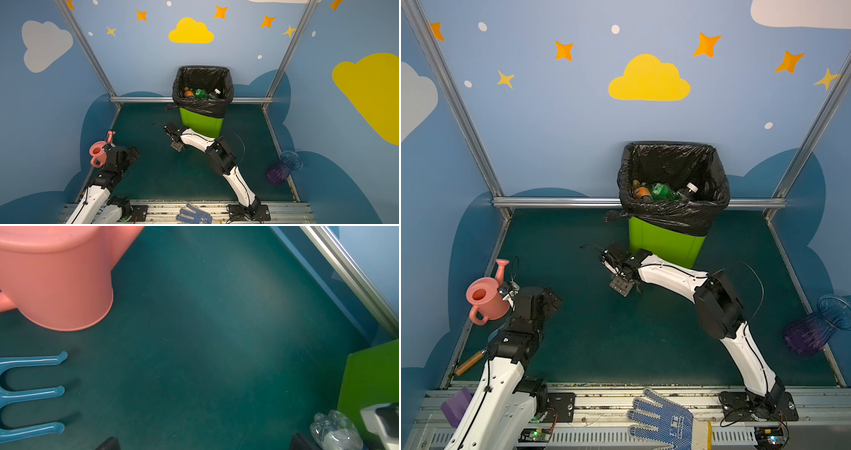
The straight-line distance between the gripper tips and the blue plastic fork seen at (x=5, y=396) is 192 millimeters.
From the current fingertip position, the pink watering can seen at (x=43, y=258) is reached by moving 97 millimeters to the left, 85 millimeters up and 55 millimeters forward.
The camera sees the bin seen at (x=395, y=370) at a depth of 318 millimeters.
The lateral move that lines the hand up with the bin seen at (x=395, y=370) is 368 millimeters to the right.
